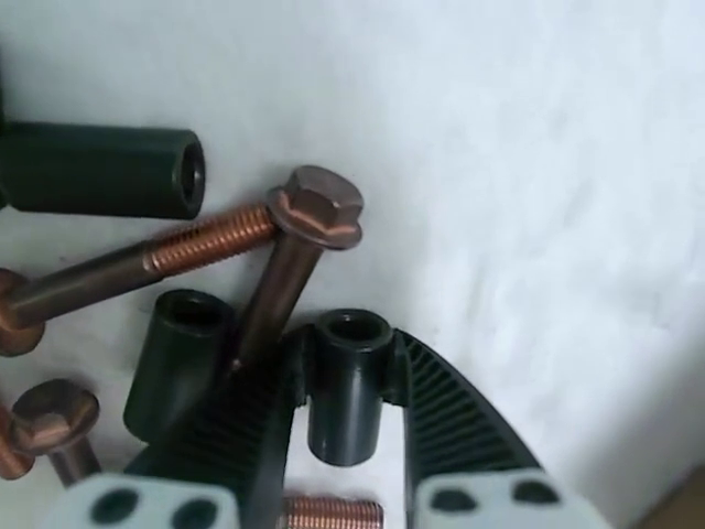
The copper hex-head bolt at pixel [299, 236] sits 0.103m from the camera.
Relative to the camera, the surface at [159, 195] sits at a depth of 0.098m.
The 3D distance between the surface at [351, 485] and the white table at pixel [529, 165] comes to 0.106m.
